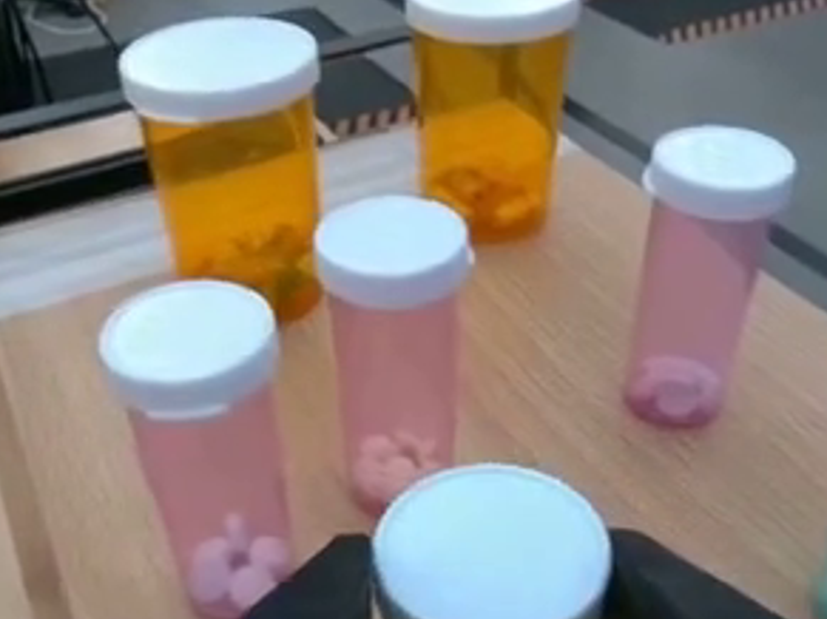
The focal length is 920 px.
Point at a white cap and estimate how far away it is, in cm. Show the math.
Position in the image: (490, 538)
Opposite edges: (376, 570), (609, 570)
Span in pixels = 609 - 376 = 233 px
Real span ≈ 2.5 cm
Depth = focal length * real span / span in pixels = 920 * 2.5 / 233 = 9.9 cm
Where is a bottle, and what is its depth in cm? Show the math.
Position in the image: (396, 256)
Opposite edges: (338, 360), (459, 344)
Span in pixels = sqrt((459 - 338)^2 + (360 - 344)^2) = 122 px
Real span ≈ 2.2 cm
Depth = focal length * real span / span in pixels = 920 * 2.2 / 122 = 16.6 cm
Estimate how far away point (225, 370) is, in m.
0.13
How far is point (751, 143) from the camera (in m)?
0.18
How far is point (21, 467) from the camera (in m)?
0.42
